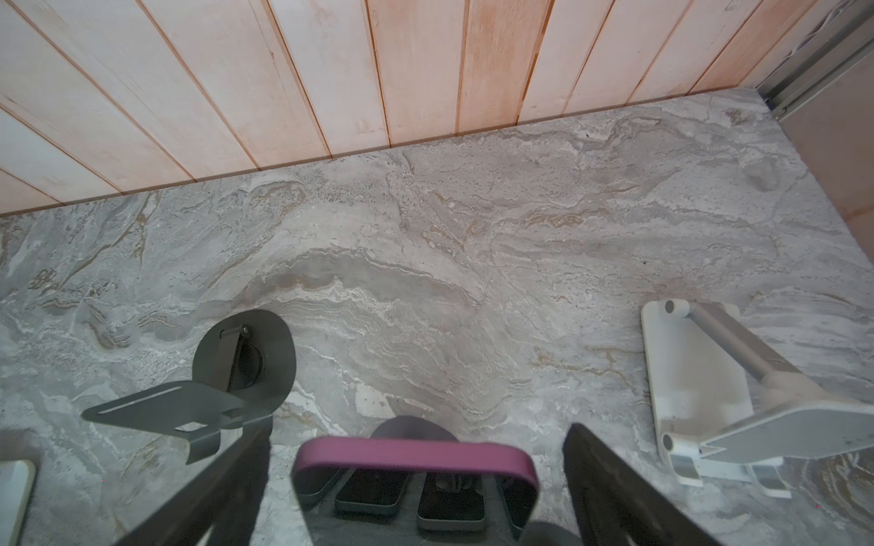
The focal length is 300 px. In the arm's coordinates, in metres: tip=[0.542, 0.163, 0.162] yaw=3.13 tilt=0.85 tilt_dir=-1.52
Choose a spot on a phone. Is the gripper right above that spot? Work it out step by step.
Phone: at (371, 492)
Going straight down, the gripper lands at: (412, 441)
Offset right in the image ≈ -0.011 m
Offset up in the image ≈ -0.011 m
Image right, in the arm's axes = (cos(yaw), sin(yaw)) = (cos(3.13), sin(3.13)) = (-1.000, 0.012)
Image up, in the arm's axes = (-sin(yaw), cos(yaw)) = (-0.012, -1.000)
Move = offset right * image right + offset up * image up = -0.011 * (-1.000, 0.012) + (-0.011) * (-0.012, -1.000) = (0.011, 0.011) m
Goal = tip + move = (0.542, 0.163) + (0.011, 0.011) = (0.553, 0.174) m
Length of the move = sqrt(0.011^2 + 0.011^2) = 0.016 m
Lined up (within 0.02 m)? 0.016 < 0.02, so yes
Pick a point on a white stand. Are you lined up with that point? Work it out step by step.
White stand: at (717, 440)
Going straight down, the gripper lands at: (412, 441)
Offset right in the image ≈ 0.165 m
Offset up in the image ≈ -0.012 m
Image right, in the arm's axes = (cos(yaw), sin(yaw)) = (cos(3.13), sin(3.13)) = (-1.000, 0.012)
Image up, in the arm's axes = (-sin(yaw), cos(yaw)) = (-0.012, -1.000)
Move = offset right * image right + offset up * image up = 0.165 * (-1.000, 0.012) + (-0.012) * (-0.012, -1.000) = (-0.165, 0.014) m
Goal = tip + move = (0.542, 0.163) + (-0.165, 0.014) = (0.377, 0.177) m
Length of the move = sqrt((-0.165)^2 + 0.014^2) = 0.166 m
Lined up (within 0.02 m)? 0.166 >= 0.02, so no
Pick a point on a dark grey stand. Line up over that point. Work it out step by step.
Dark grey stand: at (244, 366)
Going straight down, the gripper lands at: (412, 441)
Offset right in the image ≈ -0.142 m
Offset up in the image ≈ 0.033 m
Image right, in the arm's axes = (cos(yaw), sin(yaw)) = (cos(3.13), sin(3.13)) = (-1.000, 0.012)
Image up, in the arm's axes = (-sin(yaw), cos(yaw)) = (-0.012, -1.000)
Move = offset right * image right + offset up * image up = -0.142 * (-1.000, 0.012) + 0.033 * (-0.012, -1.000) = (0.142, -0.035) m
Goal = tip + move = (0.542, 0.163) + (0.142, -0.035) = (0.684, 0.128) m
Length of the move = sqrt(0.142^2 + (-0.035)^2) = 0.146 m
Lined up already (within 0.02 m)? 0.146 >= 0.02, so no
